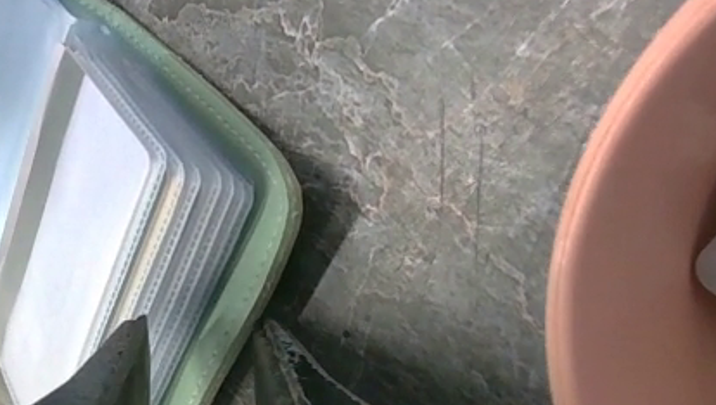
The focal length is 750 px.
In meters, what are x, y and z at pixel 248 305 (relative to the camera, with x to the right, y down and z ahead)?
(-0.022, 0.020, 0.145)

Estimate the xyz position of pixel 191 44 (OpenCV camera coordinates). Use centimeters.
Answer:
(-3.7, -3.5, 16.2)

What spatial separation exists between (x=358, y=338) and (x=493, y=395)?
0.027 m

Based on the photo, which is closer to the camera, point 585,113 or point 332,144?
point 585,113

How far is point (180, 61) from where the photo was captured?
0.533 ft

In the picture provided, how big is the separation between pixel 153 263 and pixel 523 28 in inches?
3.02

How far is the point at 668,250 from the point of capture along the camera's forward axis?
0.285 feet

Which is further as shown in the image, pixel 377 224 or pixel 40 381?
pixel 40 381

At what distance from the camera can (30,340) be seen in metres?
0.176

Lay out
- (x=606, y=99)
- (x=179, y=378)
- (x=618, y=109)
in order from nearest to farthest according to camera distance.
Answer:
1. (x=618, y=109)
2. (x=606, y=99)
3. (x=179, y=378)

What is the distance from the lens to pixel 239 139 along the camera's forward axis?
14.9cm

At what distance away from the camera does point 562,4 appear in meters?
0.115

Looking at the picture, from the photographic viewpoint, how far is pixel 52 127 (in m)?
0.164

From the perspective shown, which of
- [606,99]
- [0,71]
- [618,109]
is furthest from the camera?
[0,71]

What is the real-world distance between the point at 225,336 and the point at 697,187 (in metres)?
0.090

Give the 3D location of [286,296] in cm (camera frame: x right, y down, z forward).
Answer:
(-1.5, 1.9, 14.9)

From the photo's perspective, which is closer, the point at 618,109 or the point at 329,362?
the point at 618,109

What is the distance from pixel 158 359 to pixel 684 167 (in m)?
0.109

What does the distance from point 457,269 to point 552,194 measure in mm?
20

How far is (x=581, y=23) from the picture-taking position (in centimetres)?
11.4

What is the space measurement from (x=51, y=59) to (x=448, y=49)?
0.299ft

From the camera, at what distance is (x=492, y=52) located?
0.122 meters

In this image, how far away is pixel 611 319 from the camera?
0.244 ft
